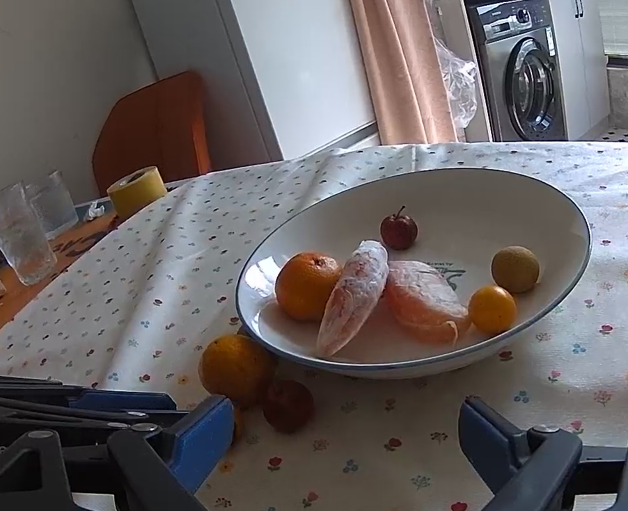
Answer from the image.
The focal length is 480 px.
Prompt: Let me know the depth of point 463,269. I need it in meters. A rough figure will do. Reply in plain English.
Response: Point 463,269 lies at roughly 0.29m from the camera.

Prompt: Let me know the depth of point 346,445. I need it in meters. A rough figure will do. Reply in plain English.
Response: Point 346,445 lies at roughly 0.21m from the camera.

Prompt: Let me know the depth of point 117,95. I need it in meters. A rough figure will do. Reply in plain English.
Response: Point 117,95 lies at roughly 1.38m from the camera.

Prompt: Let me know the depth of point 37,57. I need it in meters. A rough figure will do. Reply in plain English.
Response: Point 37,57 lies at roughly 1.18m from the camera.

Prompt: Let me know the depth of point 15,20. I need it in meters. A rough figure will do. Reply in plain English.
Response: Point 15,20 lies at roughly 1.10m from the camera.

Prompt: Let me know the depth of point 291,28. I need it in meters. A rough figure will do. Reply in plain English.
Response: Point 291,28 lies at roughly 1.08m from the camera.

